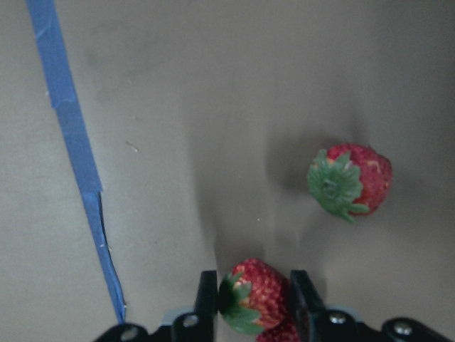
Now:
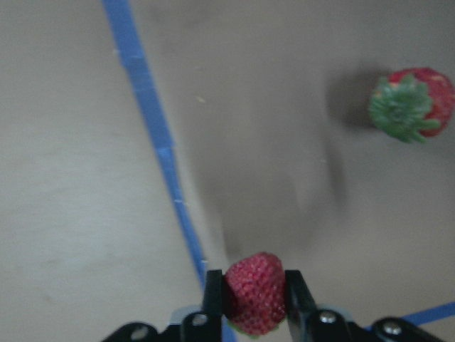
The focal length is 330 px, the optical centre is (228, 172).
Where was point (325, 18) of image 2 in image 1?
[271, 81]
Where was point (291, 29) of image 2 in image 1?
[234, 88]
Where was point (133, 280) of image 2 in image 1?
[53, 319]
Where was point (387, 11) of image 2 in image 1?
[336, 80]
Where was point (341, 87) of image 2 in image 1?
[283, 150]
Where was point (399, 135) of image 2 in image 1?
[331, 212]
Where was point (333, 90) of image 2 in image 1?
[274, 153]
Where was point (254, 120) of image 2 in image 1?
[190, 174]
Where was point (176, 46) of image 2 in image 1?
[110, 93]
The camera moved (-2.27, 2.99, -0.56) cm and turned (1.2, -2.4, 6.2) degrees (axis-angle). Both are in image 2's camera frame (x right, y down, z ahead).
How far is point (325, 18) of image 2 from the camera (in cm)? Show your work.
In image 1: (271, 81)
Lens distortion: small
Corrected for the turn = (271, 81) rotated by (-1.2, 2.4, -6.2) degrees = (275, 83)
Disparity in y = 83 - 18 = 65 px
Pixels from centre = 83 - 172 = -89 px
Depth = (focal length × move down - pixels from centre × move ahead) / disparity = (330 × 2.99 - (-89) × (-0.56)) / 65 = (986.7 - 49.84) / 65 = 936.86 / 65 = 14.4 cm
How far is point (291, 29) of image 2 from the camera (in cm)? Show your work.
In image 1: (234, 88)
Lens distortion: small
Corrected for the turn = (234, 88) rotated by (-1.2, 2.4, -6.2) degrees = (239, 94)
Disparity in y = 94 - 29 = 65 px
Pixels from centre = 94 - 172 = -78 px
Depth = (focal length × move down - pixels from centre × move ahead) / disparity = (330 × 2.99 - (-78) × (-0.56)) / 65 = (986.7 - 43.68) / 65 = 943.02 / 65 = 14.5 cm
